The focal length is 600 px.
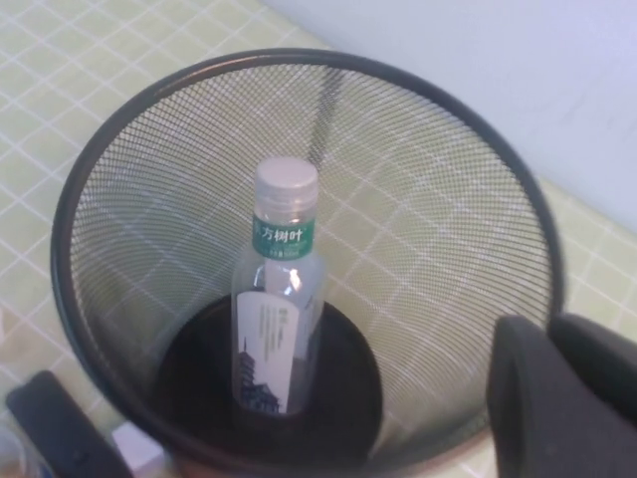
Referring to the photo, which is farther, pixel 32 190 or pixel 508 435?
pixel 32 190

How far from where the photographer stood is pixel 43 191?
0.700 m

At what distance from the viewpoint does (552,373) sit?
3.50 inches

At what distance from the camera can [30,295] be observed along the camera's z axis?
0.623m

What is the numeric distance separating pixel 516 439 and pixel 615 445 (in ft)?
0.118

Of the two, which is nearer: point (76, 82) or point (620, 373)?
point (620, 373)

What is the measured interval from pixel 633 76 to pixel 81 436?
2.035ft

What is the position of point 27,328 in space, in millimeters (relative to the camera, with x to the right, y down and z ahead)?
(-285, 75, 601)

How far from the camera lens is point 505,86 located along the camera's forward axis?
0.713 m

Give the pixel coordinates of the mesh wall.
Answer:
(108,248)

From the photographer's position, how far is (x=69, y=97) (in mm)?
783

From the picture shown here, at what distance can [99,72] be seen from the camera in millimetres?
809

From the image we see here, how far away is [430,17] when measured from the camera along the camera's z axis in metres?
0.701

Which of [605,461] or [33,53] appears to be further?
[33,53]

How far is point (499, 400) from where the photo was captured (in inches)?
4.46

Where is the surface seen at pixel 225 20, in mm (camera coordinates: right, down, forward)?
(-132, -335, 880)

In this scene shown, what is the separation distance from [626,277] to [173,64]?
2.085 feet
